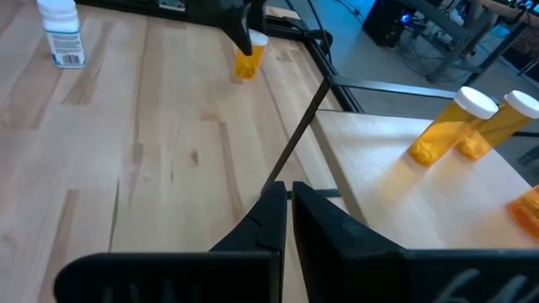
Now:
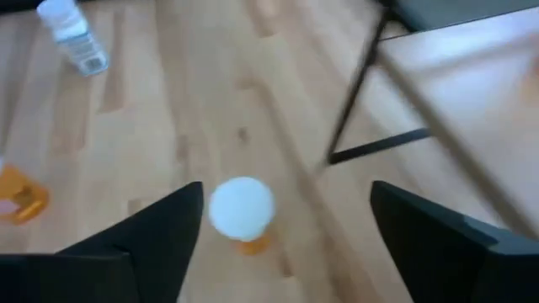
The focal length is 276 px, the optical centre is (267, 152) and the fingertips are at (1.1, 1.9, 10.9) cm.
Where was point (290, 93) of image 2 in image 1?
[244, 135]
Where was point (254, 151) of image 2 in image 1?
[201, 174]
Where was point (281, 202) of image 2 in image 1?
[214, 224]
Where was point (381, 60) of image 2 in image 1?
[314, 122]
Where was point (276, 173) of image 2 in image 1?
[216, 199]
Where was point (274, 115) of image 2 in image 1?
[225, 149]
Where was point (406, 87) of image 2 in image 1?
[322, 145]
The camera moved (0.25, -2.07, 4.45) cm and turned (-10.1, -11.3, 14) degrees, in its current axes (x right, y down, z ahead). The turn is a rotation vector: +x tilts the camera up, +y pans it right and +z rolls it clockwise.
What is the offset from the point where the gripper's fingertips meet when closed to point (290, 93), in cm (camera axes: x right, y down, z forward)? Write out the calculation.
Match in image 1: (244, 135)
Lens distortion: small
Without the rotation = (244, 135) rotated by (10.1, 11.3, -14) degrees = (289, 85)
Parallax in y = 85 - 93 = -8 px, too small to triangulate
Depth: about 34.2 cm
Right of the camera = (x - centre x) * depth / focal length = (290 - 267) * 34.2 / 276 = 2.9 cm
Down from the camera = (y - centre y) * depth / focal length = (93 - 152) * 34.2 / 276 = -7.3 cm
From the fingertips = (right, down, depth) - fingertips = (2.9, -7.3, 34.2) - (1.1, 1.9, 10.9) = (1.8, -9.2, 23.3) cm
Would closing now pinch that exact spot? no
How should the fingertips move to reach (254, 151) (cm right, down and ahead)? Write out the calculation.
Match in image 1: (201, 174)
Lens distortion: small
Without the rotation = (201, 174) rotated by (10.1, 11.3, -14) degrees = (258, 134)
Parallax in y = 134 - 151 = -17 px
Pixels from centre = 134 - 152 = -18 px
Depth = (focal length * move down - pixels from centre * move ahead) / parallax = (276 * (-2.07) - (-18) * 4.45) / (-17) = (-571.32 - (-80.1)) / (-17) = -491.22 / (-17) = 28.9 cm
Right of the camera = (x - centre x) * depth / focal length = (254 - 267) * 28.9 / 276 = -1.4 cm
Down from the camera = (y - centre y) * depth / focal length = (151 - 152) * 28.9 / 276 = -0.1 cm
From the fingertips = (right, down, depth) - fingertips = (-1.4, -0.1, 28.9) - (1.1, 1.9, 10.9) = (-2.5, -2.0, 18.0) cm
Would closing now pinch that exact spot? no
